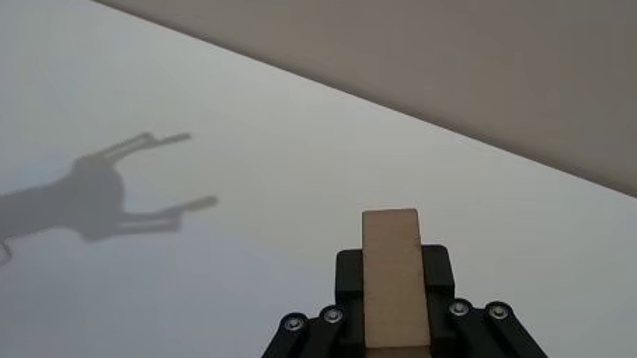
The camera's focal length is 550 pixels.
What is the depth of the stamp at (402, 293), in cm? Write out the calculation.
Physical size: about 1.7 cm
Edge pixels: (363, 295), (427, 292)
Size in the image = sqrt((427 - 363)^2 + (295 - 292)^2) = 64 px
Depth = focal length * physical size / size in the image = 550 * 1.7 / 64 = 14.6 cm
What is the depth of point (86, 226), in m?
0.363
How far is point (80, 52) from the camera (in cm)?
56.2
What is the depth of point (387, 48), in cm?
47.8
